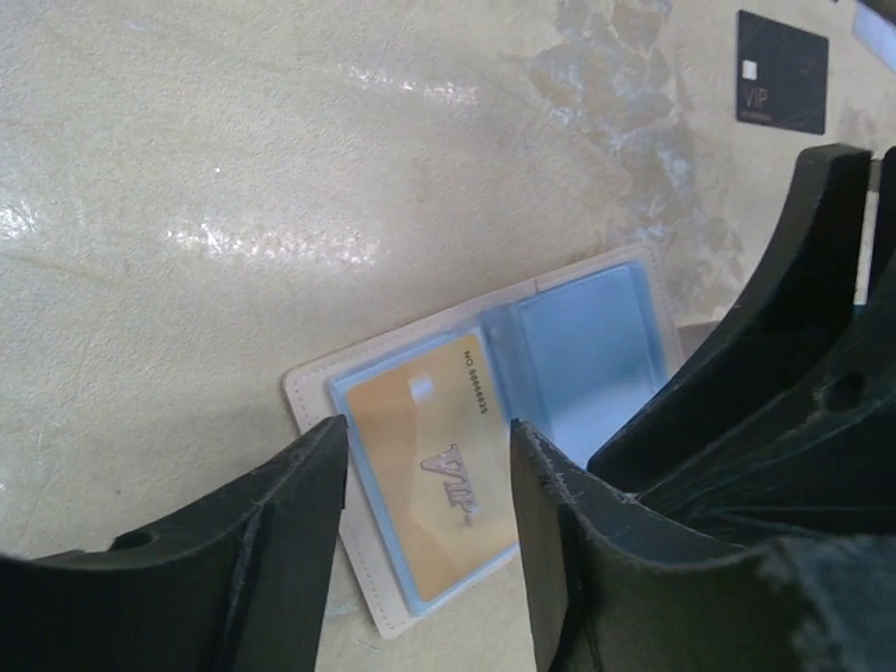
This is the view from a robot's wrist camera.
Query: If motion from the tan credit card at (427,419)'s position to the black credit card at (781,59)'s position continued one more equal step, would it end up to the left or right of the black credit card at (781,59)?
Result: right
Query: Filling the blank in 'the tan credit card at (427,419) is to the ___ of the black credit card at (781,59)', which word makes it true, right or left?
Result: left
